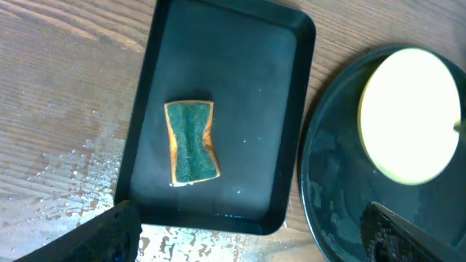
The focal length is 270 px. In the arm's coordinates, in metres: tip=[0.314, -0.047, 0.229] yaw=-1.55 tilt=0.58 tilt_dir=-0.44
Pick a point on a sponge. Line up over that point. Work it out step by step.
Sponge: pixel (195, 169)
Where the gripper would land: (197, 162)
Error right in the picture ≈ -0.001 m
Error up in the picture ≈ -0.007 m
Picture right, in the arm's axes = (cos(yaw), sin(yaw)) = (cos(-1.55), sin(-1.55)) = (0.021, -1.000)
Picture up, in the arm's axes = (-sin(yaw), cos(yaw)) = (1.000, 0.021)
Move = error right * picture right + error up * picture up = -0.001 * (0.021, -1.000) + (-0.007) * (1.000, 0.021) = (-0.007, 0.001) m
New position = tip + move = (0.314, -0.047) + (-0.007, 0.001) = (0.307, -0.046) m
Distance to move = sqrt((-0.007)^2 + 0.001^2) = 0.007 m
Already lined up (within 0.02 m)? 0.007 < 0.02, so yes
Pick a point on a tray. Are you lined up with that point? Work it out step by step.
Tray: pixel (231, 43)
Where the gripper would land: (197, 162)
Error right in the picture ≈ 0.042 m
Error up in the picture ≈ 0.147 m
Picture right, in the arm's axes = (cos(yaw), sin(yaw)) = (cos(-1.55), sin(-1.55)) = (0.021, -1.000)
Picture up, in the arm's axes = (-sin(yaw), cos(yaw)) = (1.000, 0.021)
Move = error right * picture right + error up * picture up = 0.042 * (0.021, -1.000) + 0.147 * (1.000, 0.021) = (0.148, -0.039) m
New position = tip + move = (0.314, -0.047) + (0.148, -0.039) = (0.462, -0.086) m
Distance to move = sqrt(0.148^2 + (-0.039)^2) = 0.153 m
Lined up (within 0.02 m)? 0.153 >= 0.02, so no
